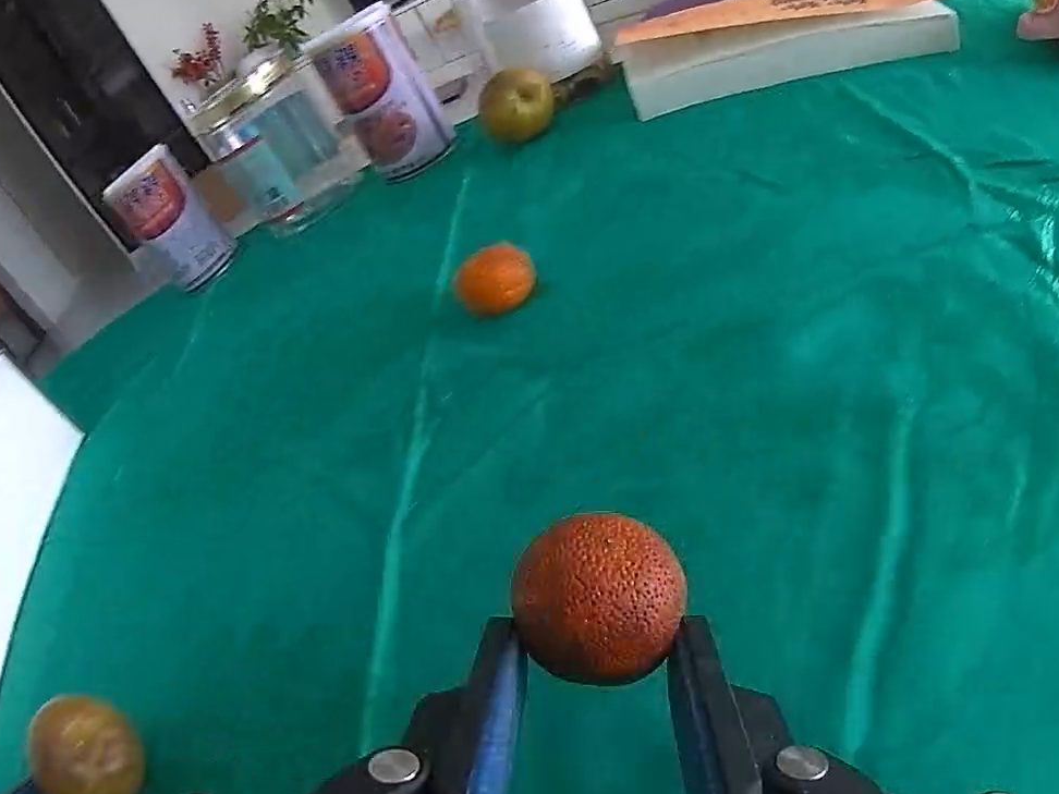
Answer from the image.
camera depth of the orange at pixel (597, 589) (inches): 4.3
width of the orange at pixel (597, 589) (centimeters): 3.0
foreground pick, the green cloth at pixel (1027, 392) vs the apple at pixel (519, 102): green cloth
